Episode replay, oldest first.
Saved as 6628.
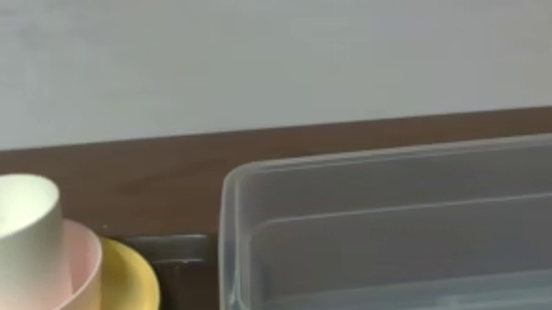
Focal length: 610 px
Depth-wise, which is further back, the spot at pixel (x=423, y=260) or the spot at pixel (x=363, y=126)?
spot at pixel (x=363, y=126)
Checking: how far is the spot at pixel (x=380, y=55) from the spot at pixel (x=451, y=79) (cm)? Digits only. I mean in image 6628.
7.5
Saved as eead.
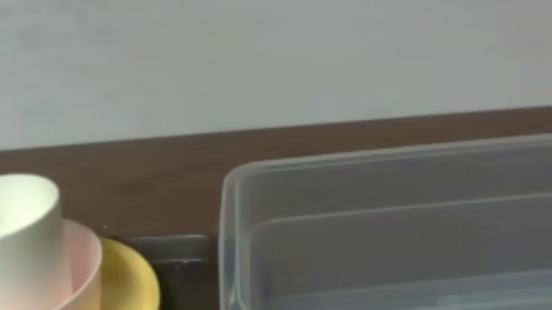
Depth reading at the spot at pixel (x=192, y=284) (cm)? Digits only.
39.0
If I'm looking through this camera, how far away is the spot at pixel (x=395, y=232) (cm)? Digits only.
34.1
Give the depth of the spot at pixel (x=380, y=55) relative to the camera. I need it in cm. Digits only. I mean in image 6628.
59.6
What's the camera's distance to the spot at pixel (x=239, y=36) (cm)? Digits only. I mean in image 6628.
58.5
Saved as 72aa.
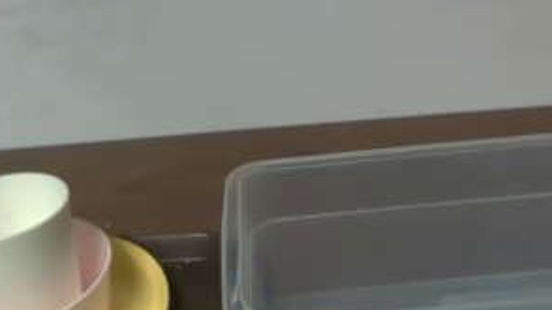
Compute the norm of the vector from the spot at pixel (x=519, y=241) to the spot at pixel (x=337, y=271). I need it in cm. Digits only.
10.5
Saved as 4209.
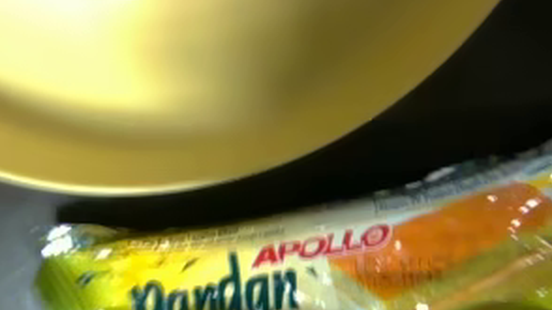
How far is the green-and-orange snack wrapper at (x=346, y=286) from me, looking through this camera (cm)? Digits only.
13.0
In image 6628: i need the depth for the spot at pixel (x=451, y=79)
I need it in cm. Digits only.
60.7
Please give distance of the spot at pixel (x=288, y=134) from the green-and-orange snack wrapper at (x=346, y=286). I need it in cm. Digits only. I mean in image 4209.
3.5
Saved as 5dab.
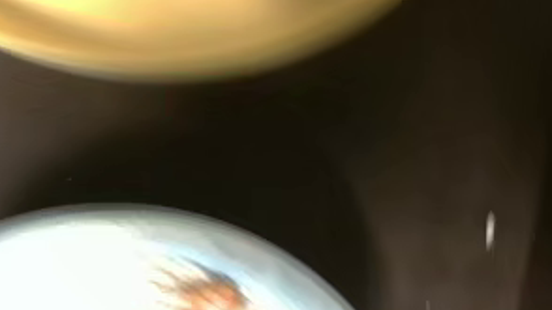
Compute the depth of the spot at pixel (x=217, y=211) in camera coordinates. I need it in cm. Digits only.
16.3
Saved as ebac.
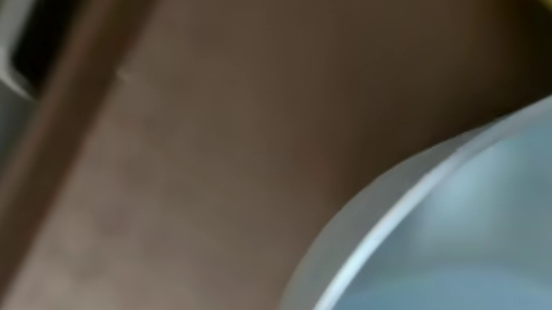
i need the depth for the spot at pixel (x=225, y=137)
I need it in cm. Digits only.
20.0
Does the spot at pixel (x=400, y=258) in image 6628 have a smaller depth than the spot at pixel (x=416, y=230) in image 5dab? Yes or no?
No
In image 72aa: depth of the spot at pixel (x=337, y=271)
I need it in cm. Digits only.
35.0
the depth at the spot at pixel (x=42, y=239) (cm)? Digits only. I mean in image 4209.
14.6
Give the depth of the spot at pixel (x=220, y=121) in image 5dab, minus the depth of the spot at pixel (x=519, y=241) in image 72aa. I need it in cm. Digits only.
-18.5
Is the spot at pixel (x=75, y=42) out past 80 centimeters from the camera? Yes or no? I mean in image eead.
No
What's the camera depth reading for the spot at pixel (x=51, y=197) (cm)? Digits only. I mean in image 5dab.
15.4
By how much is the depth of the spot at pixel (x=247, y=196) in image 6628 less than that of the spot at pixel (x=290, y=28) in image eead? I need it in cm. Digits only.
28.4
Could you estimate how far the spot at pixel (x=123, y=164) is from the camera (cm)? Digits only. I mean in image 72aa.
57.1
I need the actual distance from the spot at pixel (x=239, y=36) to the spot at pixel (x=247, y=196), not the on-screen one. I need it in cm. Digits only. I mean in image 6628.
31.5
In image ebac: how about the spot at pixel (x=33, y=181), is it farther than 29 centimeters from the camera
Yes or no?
No
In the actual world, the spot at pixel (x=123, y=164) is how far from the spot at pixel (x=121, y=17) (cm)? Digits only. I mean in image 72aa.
13.6
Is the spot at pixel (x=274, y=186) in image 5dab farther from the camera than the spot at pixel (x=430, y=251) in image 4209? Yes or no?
Yes
